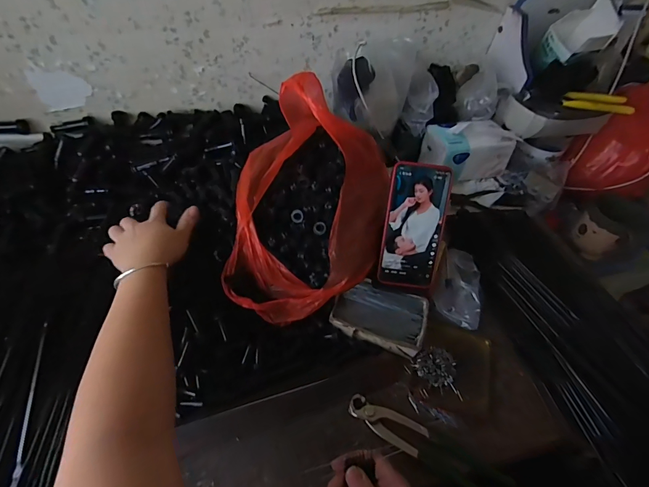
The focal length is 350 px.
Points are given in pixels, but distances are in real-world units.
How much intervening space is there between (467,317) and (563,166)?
445 millimetres

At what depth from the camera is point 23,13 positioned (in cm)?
49.3

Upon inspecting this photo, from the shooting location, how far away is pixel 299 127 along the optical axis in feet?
1.640

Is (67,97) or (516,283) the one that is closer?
(516,283)

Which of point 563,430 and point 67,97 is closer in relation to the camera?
point 563,430

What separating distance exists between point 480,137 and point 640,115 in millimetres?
324

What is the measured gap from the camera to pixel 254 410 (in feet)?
1.388

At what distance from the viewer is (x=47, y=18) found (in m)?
0.505

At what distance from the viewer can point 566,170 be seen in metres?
0.717

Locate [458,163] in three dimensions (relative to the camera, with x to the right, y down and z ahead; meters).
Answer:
(0.244, -0.146, 0.644)

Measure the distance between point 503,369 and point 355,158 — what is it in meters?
0.357

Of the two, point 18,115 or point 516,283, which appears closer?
point 516,283

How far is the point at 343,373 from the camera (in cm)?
45.2

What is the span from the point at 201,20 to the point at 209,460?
24.59 inches

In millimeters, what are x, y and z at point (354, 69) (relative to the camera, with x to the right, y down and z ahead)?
(47, -277, 560)

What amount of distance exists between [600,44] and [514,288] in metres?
0.555

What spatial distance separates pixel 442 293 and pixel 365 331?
13.9 centimetres

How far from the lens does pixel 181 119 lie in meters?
0.656

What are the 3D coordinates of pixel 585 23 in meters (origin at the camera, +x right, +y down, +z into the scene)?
(0.522, -0.440, 0.706)

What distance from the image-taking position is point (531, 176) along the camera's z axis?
0.681 metres

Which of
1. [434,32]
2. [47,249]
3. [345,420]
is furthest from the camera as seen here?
[434,32]

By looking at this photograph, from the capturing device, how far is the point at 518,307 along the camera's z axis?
508 mm

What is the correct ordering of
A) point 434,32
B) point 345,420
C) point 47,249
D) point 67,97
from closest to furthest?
1. point 345,420
2. point 47,249
3. point 67,97
4. point 434,32
